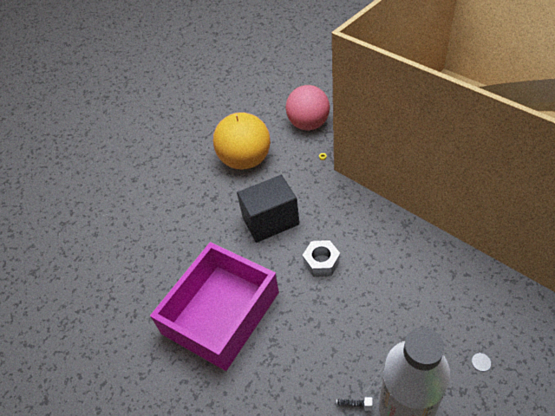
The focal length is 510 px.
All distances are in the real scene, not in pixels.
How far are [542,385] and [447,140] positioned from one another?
0.890 ft

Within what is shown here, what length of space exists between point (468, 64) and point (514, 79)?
0.253 feet

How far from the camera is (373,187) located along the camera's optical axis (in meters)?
0.69

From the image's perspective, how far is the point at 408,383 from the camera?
0.41m

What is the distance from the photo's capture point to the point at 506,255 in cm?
59.6

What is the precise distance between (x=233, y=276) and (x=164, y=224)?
0.14m

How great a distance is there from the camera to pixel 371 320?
0.58 meters

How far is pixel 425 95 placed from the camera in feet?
1.73

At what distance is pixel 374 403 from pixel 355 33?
40.9cm

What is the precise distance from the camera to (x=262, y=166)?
0.75 meters

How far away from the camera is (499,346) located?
0.55 meters

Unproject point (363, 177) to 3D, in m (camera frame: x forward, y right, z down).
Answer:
(0.694, 0.118, -0.042)

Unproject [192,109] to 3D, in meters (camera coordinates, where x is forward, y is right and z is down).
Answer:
(0.849, -0.140, -0.161)

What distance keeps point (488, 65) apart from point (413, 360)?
57.6cm

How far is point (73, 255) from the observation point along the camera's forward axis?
0.68 meters

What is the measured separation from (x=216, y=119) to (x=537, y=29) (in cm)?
49.0

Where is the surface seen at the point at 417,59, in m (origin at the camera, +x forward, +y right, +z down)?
(0.755, 0.208, -0.221)

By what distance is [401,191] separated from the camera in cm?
65.6
